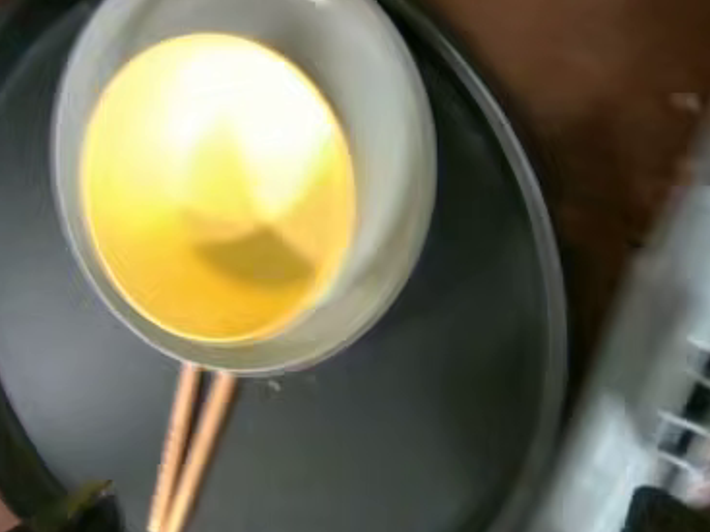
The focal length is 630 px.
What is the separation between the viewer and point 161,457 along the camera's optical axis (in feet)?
1.158

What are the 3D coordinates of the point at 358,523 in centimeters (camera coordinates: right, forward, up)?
(0.2, 31.5, -13.1)

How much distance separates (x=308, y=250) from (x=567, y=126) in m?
0.120

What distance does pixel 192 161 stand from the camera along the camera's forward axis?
290 millimetres

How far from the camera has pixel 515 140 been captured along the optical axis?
9.42 inches

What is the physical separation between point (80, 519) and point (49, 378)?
1.077ft

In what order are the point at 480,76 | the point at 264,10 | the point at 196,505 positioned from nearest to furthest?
the point at 480,76
the point at 264,10
the point at 196,505

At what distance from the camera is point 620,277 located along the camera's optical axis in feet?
0.829

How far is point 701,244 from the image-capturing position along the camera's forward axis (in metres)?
0.188

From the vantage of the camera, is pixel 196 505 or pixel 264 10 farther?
pixel 196 505

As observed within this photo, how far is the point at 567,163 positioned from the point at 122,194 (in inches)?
7.53

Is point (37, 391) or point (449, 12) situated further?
point (37, 391)

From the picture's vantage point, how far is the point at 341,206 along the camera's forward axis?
0.270 meters

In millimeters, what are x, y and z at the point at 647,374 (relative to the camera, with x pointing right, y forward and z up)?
(86, 181, -32)

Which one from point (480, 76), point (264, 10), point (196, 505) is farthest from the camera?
point (196, 505)

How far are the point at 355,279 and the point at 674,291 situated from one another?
12.7 centimetres

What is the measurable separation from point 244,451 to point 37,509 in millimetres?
155

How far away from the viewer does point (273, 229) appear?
28.5 centimetres

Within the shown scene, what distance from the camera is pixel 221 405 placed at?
329 millimetres

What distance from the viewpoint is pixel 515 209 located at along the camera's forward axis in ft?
0.859

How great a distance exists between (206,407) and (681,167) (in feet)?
0.827

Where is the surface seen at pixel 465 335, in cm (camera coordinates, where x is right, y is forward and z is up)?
(4.9, 27.9, -3.1)

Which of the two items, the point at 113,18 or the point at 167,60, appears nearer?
the point at 167,60
